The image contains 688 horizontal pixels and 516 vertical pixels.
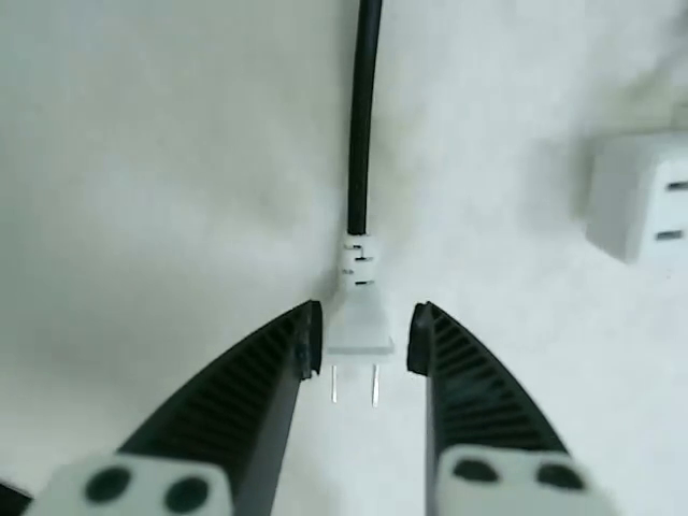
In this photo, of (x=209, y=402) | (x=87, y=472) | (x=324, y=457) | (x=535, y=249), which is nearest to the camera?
(x=87, y=472)

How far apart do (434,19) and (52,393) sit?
0.161 m

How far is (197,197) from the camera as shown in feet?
0.437

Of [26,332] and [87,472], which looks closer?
[87,472]

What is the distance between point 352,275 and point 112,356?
0.081 m

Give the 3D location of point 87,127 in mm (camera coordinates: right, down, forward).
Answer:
(-69, -34, 125)

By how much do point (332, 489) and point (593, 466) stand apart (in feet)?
0.310

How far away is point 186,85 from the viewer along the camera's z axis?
12.1cm

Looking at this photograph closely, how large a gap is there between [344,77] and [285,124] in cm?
1.9

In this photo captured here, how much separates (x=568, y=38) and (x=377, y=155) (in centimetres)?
5.3

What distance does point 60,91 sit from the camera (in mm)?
121

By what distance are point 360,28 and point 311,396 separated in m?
0.111

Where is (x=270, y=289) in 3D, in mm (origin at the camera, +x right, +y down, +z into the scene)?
(-25, 9, 145)

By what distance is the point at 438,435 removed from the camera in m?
0.084

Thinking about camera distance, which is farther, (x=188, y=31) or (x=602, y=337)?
(x=602, y=337)

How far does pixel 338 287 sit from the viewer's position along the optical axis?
14.4cm

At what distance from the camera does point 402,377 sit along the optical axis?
15.8cm

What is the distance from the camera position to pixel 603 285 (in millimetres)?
145

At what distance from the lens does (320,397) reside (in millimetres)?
161

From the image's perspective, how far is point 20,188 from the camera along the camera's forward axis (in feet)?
0.432

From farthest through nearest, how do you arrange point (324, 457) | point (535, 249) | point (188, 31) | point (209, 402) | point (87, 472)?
point (324, 457), point (535, 249), point (188, 31), point (209, 402), point (87, 472)

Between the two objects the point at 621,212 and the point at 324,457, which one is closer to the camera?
the point at 621,212

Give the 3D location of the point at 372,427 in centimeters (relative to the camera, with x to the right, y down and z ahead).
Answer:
(0.6, 5.8, 16.6)
